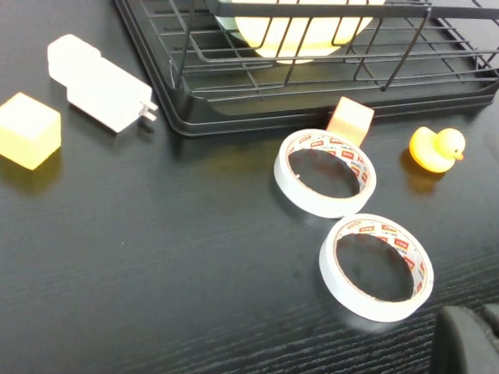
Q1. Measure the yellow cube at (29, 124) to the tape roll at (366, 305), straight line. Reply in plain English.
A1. I get 28.9 cm.

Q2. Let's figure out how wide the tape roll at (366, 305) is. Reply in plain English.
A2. I'd estimate 9.2 cm.

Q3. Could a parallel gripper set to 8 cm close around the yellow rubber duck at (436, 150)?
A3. yes

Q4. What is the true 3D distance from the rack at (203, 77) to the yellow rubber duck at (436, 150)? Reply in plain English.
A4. It comes to 24.8 cm.

